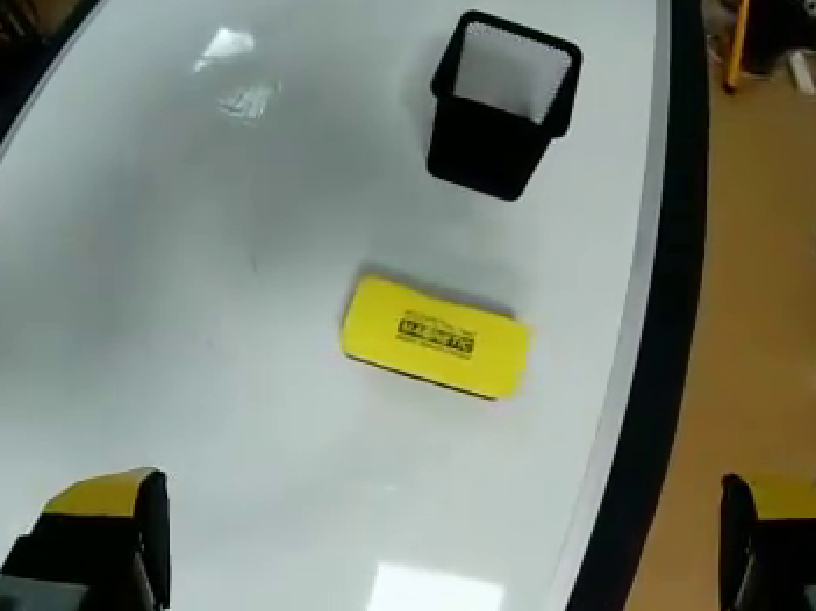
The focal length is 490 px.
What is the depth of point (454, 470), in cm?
29.1
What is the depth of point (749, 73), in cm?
148.2
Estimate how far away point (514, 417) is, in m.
0.305
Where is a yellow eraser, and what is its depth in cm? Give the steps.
Location: (466, 349)
Edges: (347, 311), (525, 367)
Size in pixels = sqrt((525 - 347)^2 + (367 - 311)^2) = 187 px
Real size ≈ 11.1 cm
Distance from the camera = focal length * real size / size in pixels = 490 * 11.1 / 187 = 29.1 cm
